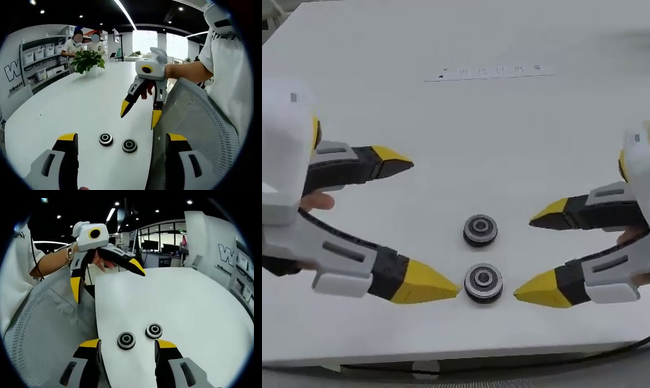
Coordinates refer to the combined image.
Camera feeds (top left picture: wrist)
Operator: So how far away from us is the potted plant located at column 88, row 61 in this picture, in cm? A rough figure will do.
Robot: 71cm
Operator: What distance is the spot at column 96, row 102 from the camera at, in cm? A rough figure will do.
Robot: 42cm
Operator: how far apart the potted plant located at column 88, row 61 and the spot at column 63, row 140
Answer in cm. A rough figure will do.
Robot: 81cm
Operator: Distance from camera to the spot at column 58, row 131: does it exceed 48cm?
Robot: nope
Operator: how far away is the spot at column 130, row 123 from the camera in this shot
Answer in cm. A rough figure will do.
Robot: 30cm
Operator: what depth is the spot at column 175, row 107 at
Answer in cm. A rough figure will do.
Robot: 24cm
